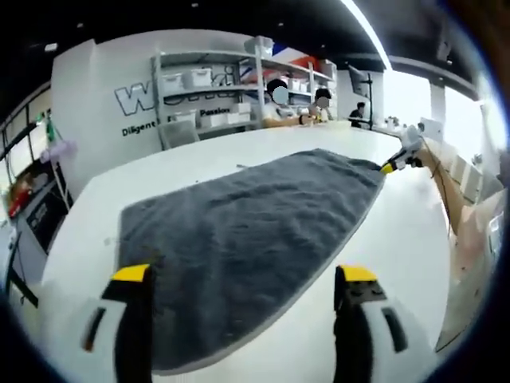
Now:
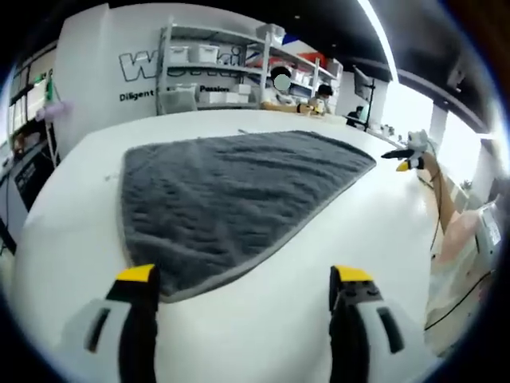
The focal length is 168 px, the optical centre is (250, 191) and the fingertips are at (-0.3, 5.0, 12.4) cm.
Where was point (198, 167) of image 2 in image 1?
[191, 226]
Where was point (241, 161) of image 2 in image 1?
[236, 214]
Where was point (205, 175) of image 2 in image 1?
[197, 238]
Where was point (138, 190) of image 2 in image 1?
[133, 261]
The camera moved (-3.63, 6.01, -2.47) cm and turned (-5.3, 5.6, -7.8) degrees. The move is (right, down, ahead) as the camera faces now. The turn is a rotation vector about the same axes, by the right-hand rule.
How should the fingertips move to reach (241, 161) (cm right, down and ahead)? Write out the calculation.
Same point in image 1: (236, 214)
Lens distortion: small
Corrected for the turn = (236, 214) rotated by (5.3, -5.6, 7.8) degrees = (218, 195)
Shift in y = 195 − 161 = 34 px
Pixels from centre = 195 − 191 = 4 px
Depth = (focal length × move down − pixels from centre × move ahead) ÷ shift = (168 × 6.01 − 4 × (-2.47)) ÷ 34 = (1009.68 − (-9.88)) ÷ 34 = 1019.56 ÷ 34 = 30.0 cm
Right of the camera = (x − centre x) × depth ÷ focal length = (241 − 250) × 30.0 ÷ 168 = -1.6 cm
Down from the camera = (y − centre y) × depth ÷ focal length = (161 − 191) × 30.0 ÷ 168 = -5.4 cm
Offset = (right, down, depth) − fingertips = (-1.6, -5.4, 30.0) − (-0.3, 5.0, 12.4) = (-1.3, -10.4, 17.6) cm
Is that point where the fingertips would close? no
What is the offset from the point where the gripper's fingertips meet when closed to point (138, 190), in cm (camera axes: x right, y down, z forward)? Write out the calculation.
Same point in image 1: (133, 261)
Lens distortion: too large to triangulate
Estimated depth ≈ 19.5 cm
Right of the camera ≈ -15.6 cm
Down from the camera ≈ -0.1 cm
Offset = (right, down, depth) − fingertips = (-15.6, -0.1, 19.5) − (-0.3, 5.0, 12.4) = (-15.3, -5.1, 7.1) cm
Is that point where the fingertips would close? no
